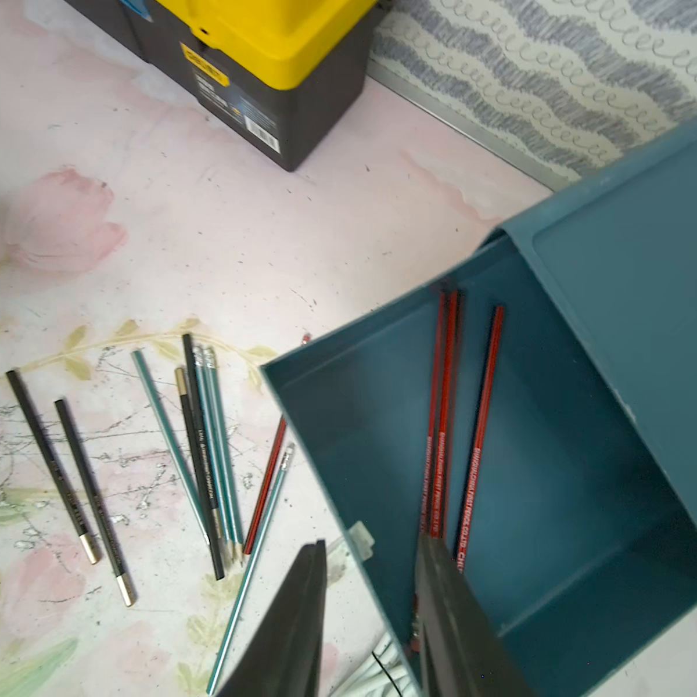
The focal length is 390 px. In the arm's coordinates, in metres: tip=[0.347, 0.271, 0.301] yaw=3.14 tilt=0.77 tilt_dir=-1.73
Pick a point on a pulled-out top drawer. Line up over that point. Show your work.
Pulled-out top drawer: at (570, 484)
Spot straight below the gripper: (342, 520)
Offset right in the picture: about 0.143 m
Offset up in the picture: about 0.013 m
Picture right, in the arm's axes = (cos(yaw), sin(yaw)) = (cos(3.14), sin(3.14)) = (-1.000, 0.002)
Picture up, in the arm's axes = (-sin(yaw), cos(yaw)) = (-0.002, -1.000)
Move = offset right * picture right + offset up * picture up = 0.143 * (-1.000, 0.002) + 0.013 * (-0.002, -1.000) = (-0.143, -0.013) m
New position = tip + move = (0.347, 0.271) + (-0.143, -0.013) = (0.204, 0.258) m
Length of the move = sqrt((-0.143)^2 + (-0.013)^2) = 0.144 m
Lined up before moving (within 0.02 m)? 0.144 >= 0.02, so no
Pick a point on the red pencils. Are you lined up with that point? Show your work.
Red pencils: at (482, 423)
Spot straight below the gripper: (342, 520)
Offset right in the picture: about 0.087 m
Offset up in the picture: about 0.045 m
Picture right, in the arm's axes = (cos(yaw), sin(yaw)) = (cos(3.14), sin(3.14)) = (-1.000, 0.002)
Picture up, in the arm's axes = (-sin(yaw), cos(yaw)) = (-0.002, -1.000)
Move = offset right * picture right + offset up * picture up = 0.087 * (-1.000, 0.002) + 0.045 * (-0.002, -1.000) = (-0.087, -0.045) m
New position = tip + move = (0.347, 0.271) + (-0.087, -0.045) = (0.260, 0.226) m
Length of the move = sqrt((-0.087)^2 + (-0.045)^2) = 0.098 m
Lined up (within 0.02 m)? 0.098 >= 0.02, so no
